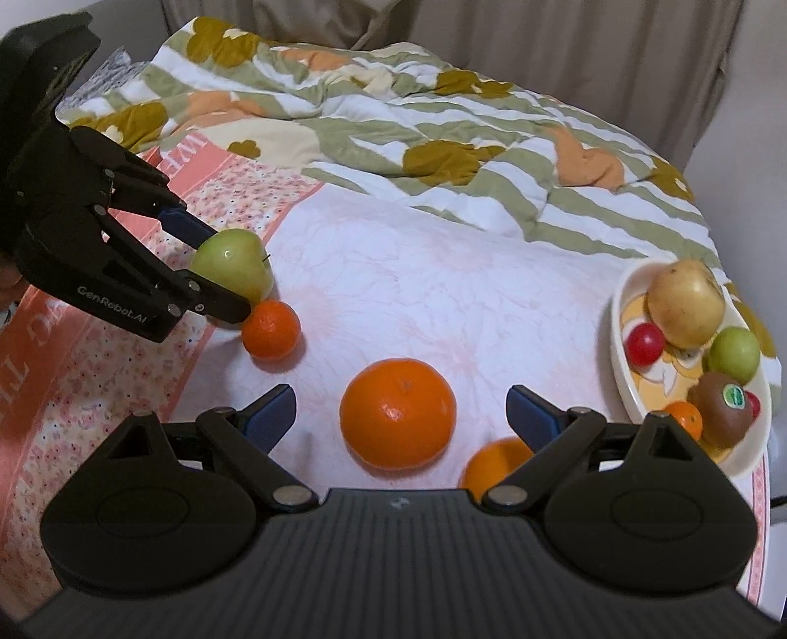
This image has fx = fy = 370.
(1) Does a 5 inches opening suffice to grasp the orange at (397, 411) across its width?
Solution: Yes
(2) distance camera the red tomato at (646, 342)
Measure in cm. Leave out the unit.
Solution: 21.4
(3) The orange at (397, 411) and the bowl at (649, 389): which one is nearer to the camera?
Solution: orange
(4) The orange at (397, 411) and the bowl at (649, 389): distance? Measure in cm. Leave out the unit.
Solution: 19.2
